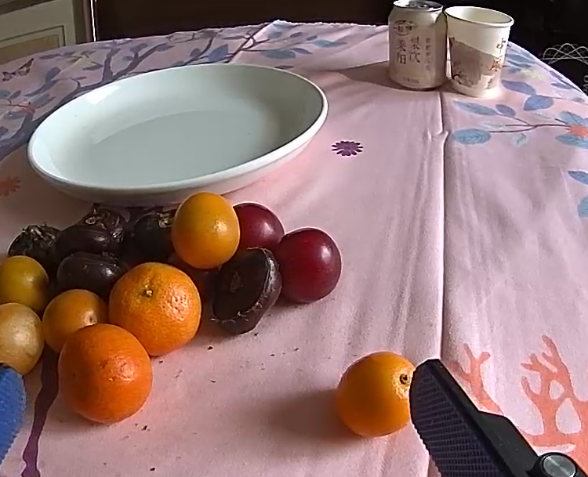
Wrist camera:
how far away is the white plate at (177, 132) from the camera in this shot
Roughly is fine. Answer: 421mm
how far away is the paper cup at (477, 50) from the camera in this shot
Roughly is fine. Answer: 437mm
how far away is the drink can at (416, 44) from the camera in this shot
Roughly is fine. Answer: 462mm
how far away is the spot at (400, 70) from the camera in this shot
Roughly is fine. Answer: 492mm
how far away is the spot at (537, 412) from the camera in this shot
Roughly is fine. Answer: 197mm
